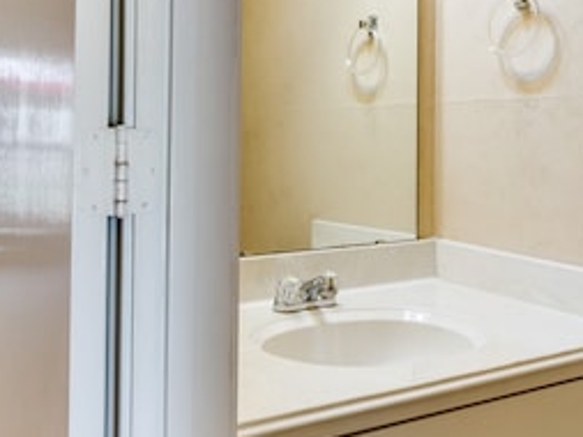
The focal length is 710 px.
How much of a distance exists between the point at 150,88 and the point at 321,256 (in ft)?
3.55

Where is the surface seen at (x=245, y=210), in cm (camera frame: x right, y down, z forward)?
(-11, -2, 165)

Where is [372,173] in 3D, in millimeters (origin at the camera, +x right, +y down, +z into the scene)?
(203, -120, 1812)

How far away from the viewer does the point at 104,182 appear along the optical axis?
67 cm

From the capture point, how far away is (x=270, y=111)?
5.43ft

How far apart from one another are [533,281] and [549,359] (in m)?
0.36

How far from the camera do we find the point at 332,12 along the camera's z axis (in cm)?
174

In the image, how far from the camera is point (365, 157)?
1.80 m

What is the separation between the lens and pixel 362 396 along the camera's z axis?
1091mm

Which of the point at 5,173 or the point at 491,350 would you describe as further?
the point at 491,350

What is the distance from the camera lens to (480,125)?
1.72 m

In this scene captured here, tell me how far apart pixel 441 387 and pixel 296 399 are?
9.6 inches

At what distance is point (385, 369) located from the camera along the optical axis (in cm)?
122

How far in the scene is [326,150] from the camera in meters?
1.76

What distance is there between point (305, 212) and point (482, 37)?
60 centimetres

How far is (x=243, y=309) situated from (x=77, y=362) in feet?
2.87

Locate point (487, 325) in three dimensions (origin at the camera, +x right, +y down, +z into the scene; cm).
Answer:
(40, 21, 150)

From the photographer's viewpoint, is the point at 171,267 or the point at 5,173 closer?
the point at 171,267

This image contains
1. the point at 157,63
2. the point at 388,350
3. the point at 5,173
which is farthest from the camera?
the point at 388,350

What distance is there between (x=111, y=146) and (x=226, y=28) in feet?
0.53

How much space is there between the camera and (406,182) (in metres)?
1.84

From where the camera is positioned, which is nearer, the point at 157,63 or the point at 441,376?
the point at 157,63

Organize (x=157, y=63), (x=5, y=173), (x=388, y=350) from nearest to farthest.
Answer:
(x=157, y=63), (x=5, y=173), (x=388, y=350)
